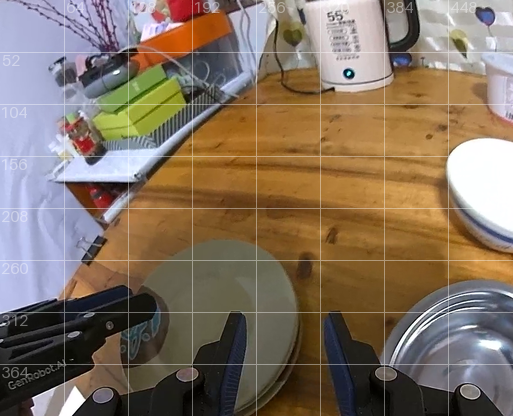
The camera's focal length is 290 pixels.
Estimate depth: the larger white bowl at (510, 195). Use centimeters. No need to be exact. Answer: 17
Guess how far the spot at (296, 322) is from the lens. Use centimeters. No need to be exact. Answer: 17
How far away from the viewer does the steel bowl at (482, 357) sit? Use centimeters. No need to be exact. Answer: 12
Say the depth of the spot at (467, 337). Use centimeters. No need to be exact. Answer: 13
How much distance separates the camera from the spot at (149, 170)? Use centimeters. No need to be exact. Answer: 55
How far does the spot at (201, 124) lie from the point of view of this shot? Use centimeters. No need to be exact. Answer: 64
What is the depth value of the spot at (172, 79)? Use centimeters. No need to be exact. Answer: 59
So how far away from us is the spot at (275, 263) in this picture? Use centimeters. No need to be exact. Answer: 21
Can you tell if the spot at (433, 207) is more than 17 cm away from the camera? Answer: Yep.
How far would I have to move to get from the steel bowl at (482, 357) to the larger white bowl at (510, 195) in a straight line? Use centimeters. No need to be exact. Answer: 14
